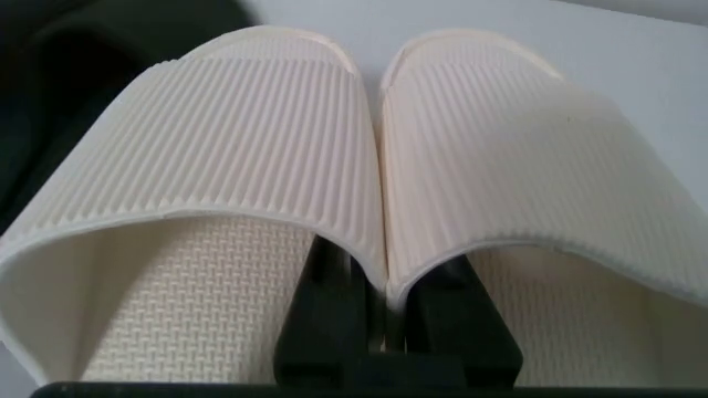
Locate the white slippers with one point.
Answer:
(254, 155)

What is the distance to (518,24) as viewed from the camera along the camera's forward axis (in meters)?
0.309

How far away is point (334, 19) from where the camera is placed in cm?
34.1

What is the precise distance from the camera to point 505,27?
1.006ft
